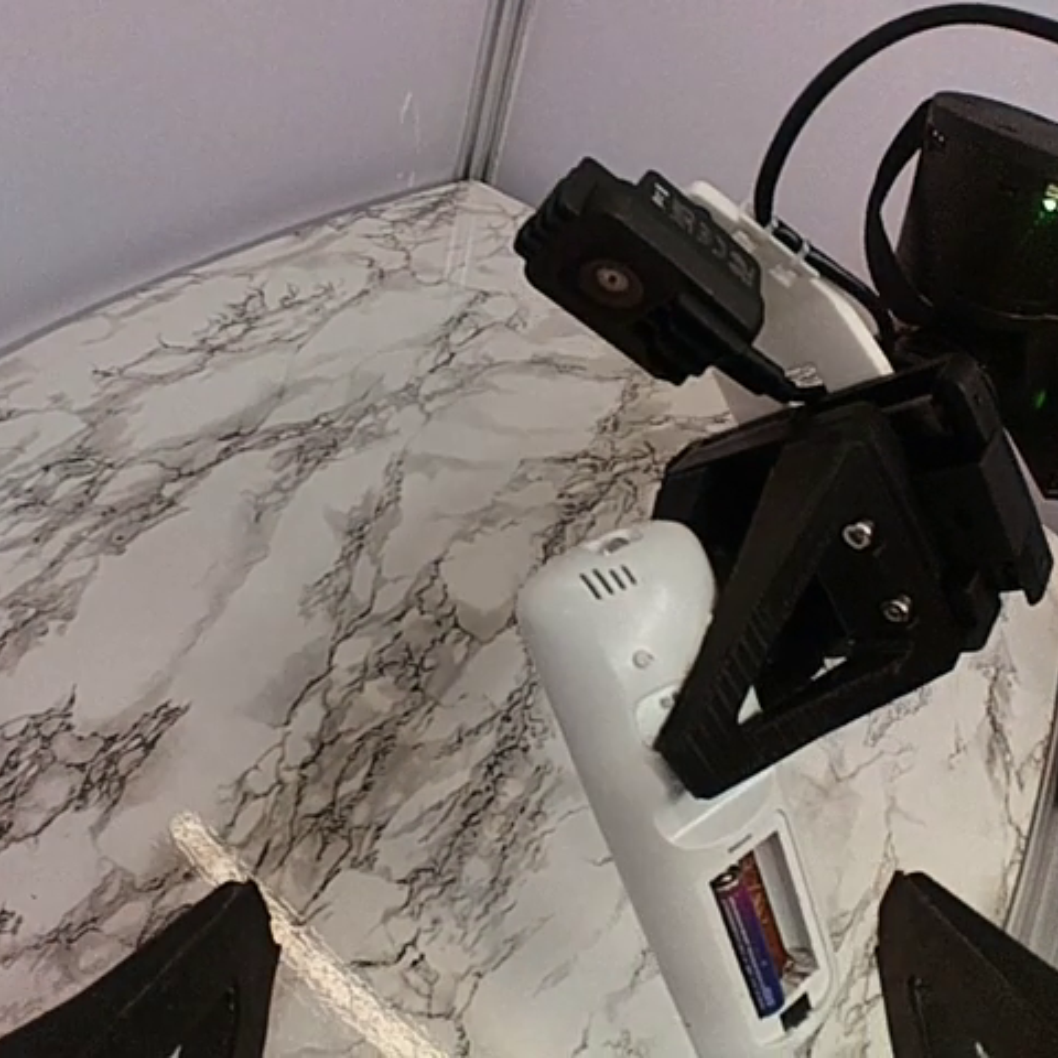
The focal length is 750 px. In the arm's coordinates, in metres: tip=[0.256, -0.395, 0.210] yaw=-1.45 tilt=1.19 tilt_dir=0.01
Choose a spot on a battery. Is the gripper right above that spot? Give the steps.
Battery: at (732, 891)
Going straight down, the gripper lands at: (442, 1043)
Offset right in the picture ~ 0.048 m
Offset up in the picture ~ 0.021 m
Picture right, in the arm's axes = (cos(yaw), sin(yaw)) = (cos(-1.45), sin(-1.45)) = (0.121, -0.993)
Picture up, in the arm's axes = (-sin(yaw), cos(yaw)) = (0.993, 0.121)
Move = offset right * picture right + offset up * picture up = 0.048 * (0.121, -0.993) + 0.021 * (0.993, 0.121) = (0.027, -0.045) m
Target = tip + move = (0.256, -0.395) + (0.027, -0.045) = (0.283, -0.440) m
Length of the move = sqrt(0.027**2 + (-0.045)**2) = 0.052 m
Lined up (within 0.02 m)? 0.052 >= 0.02, so no
